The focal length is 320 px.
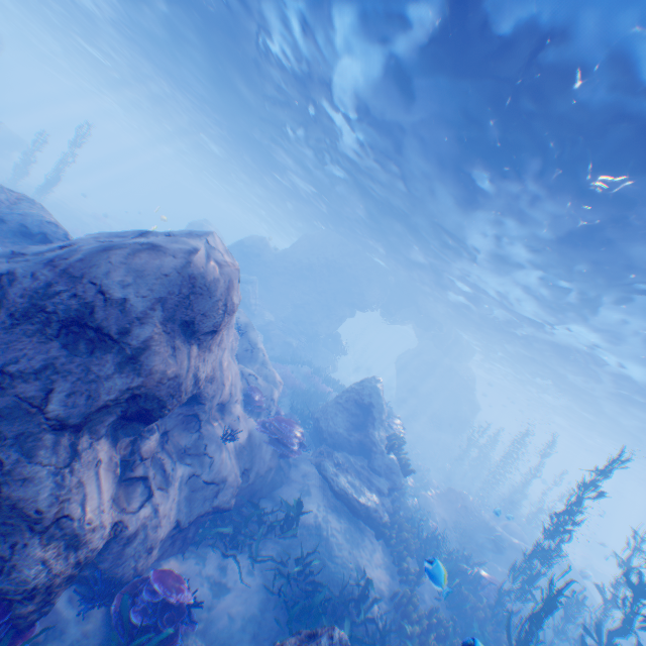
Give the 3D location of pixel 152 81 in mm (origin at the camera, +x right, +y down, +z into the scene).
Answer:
(-12613, -17927, 23953)

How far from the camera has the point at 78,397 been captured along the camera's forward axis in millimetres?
4523

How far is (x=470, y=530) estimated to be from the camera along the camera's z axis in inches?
686

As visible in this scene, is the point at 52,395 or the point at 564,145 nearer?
the point at 52,395

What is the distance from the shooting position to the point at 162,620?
516 cm

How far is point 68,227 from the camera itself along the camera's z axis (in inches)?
1129

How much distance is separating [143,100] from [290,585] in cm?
3917

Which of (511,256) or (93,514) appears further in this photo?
(511,256)

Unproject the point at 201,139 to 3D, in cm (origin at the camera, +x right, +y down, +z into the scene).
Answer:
(-1141, -1718, 3030)

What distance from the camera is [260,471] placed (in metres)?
9.34

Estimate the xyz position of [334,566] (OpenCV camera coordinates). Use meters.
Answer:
(0.31, 6.42, 8.51)

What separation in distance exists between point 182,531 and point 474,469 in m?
28.5

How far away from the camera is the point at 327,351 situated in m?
33.0

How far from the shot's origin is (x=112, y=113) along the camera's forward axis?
49375 millimetres

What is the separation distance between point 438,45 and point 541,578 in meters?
26.0

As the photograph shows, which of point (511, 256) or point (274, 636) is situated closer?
point (274, 636)

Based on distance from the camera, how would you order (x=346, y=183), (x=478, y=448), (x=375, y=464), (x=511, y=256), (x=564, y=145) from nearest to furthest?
(x=564, y=145)
(x=375, y=464)
(x=511, y=256)
(x=346, y=183)
(x=478, y=448)

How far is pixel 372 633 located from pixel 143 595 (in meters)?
5.15

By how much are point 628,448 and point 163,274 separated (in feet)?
154

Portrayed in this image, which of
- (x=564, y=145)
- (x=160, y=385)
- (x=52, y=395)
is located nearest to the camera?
(x=52, y=395)

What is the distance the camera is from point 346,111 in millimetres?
12633

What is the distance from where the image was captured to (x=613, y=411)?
25.6 metres

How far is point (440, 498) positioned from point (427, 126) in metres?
18.2
